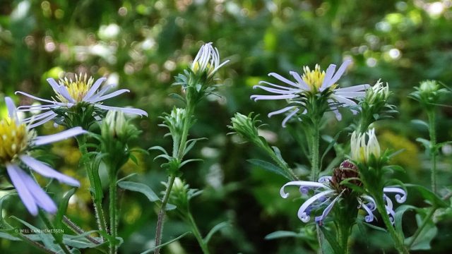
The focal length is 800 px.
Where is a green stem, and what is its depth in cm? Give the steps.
Location: (92, 185)
Opposite edges: (80, 135), (102, 238)
Size in the image = sqrt((102 - 80)^2 + (238 - 135)^2) = 105 px
Actual size ≈ 2.6 cm
Depth = focal length * actual size / size in the image = 800 * 2.6 / 105 = 19.8 cm
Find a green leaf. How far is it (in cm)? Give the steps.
Location: (269, 167)
Opposite edges: (248, 159), (291, 178)
Size in the image = sqrt((291 - 248)^2 + (178 - 159)^2) = 47 px
Actual size ≈ 1.3 cm
Depth = focal length * actual size / size in the image = 800 * 1.3 / 47 = 22.1 cm
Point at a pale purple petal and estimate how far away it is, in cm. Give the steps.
Location: (48, 171)
Opposite edges: (20, 157), (79, 185)
Size in the image = sqrt((79 - 20)^2 + (185 - 157)^2) = 65 px
Actual size ≈ 1.4 cm
Depth = focal length * actual size / size in the image = 800 * 1.4 / 65 = 17.2 cm
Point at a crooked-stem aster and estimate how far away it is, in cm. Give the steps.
Location: (75, 97)
Opposite edges: (18, 107), (128, 90)
Size in the image = sqrt((128 - 18)^2 + (107 - 90)^2) = 111 px
Actual size ≈ 2.9 cm
Depth = focal length * actual size / size in the image = 800 * 2.9 / 111 = 20.9 cm
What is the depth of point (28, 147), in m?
0.19
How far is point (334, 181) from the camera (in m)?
0.20
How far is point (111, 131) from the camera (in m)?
0.19
